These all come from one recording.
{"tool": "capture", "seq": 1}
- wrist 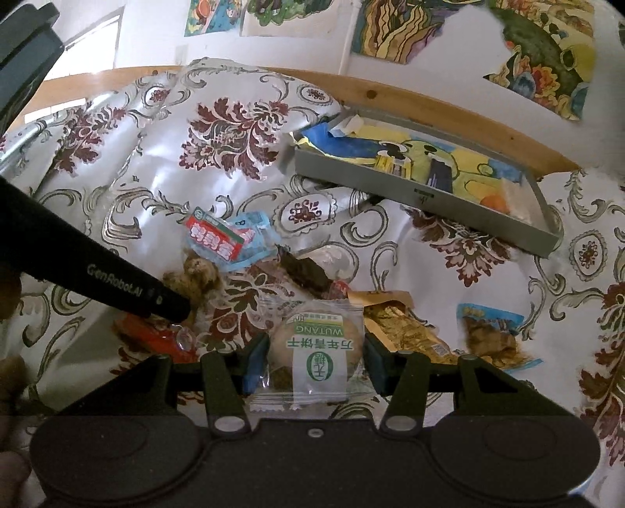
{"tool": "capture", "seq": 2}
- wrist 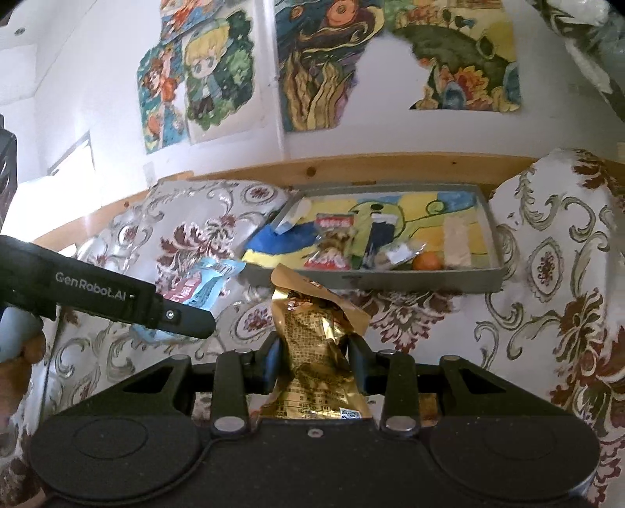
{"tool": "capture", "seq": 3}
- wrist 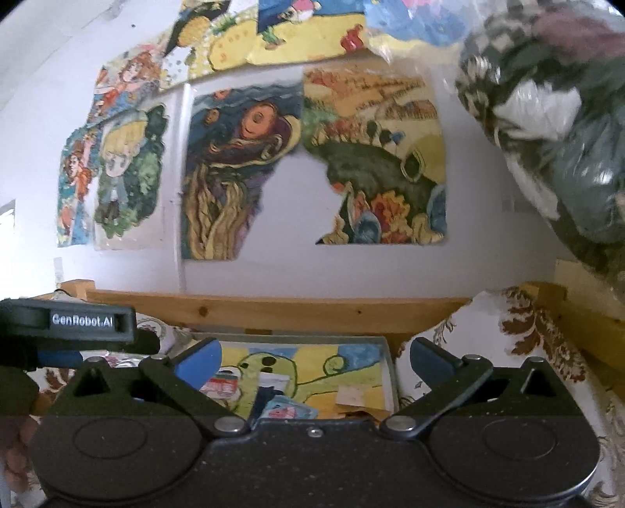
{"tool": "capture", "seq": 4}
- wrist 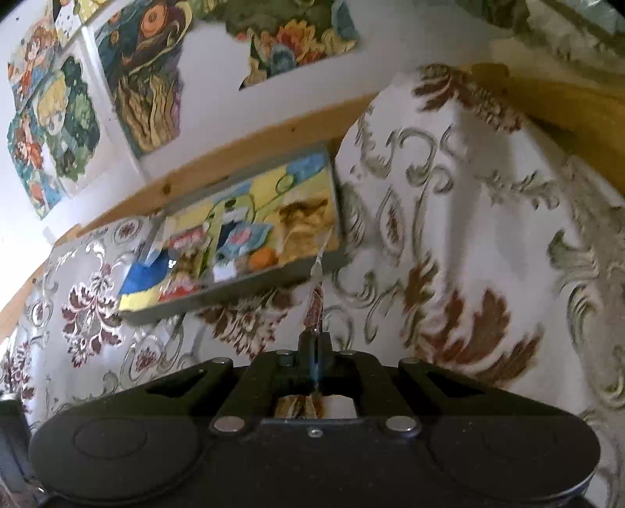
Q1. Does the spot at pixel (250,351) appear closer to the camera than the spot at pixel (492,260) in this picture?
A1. no

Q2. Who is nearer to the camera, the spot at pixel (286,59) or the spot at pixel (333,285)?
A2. spot at pixel (333,285)

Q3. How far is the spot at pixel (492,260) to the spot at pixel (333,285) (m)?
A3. 0.17

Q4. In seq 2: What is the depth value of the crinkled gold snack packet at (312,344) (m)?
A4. 0.13

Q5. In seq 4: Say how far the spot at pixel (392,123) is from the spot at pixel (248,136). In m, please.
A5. 0.27

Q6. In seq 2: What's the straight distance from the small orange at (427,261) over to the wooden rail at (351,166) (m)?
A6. 0.30

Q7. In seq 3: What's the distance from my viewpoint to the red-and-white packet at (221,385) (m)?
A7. 0.37

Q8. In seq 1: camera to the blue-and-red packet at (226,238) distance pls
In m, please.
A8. 0.28

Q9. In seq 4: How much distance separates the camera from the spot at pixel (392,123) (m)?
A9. 0.30

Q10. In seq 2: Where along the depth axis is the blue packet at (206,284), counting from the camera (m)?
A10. 0.19

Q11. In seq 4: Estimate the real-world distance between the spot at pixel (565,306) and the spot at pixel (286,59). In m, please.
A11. 0.54

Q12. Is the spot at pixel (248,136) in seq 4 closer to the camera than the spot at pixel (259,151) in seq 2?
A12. yes

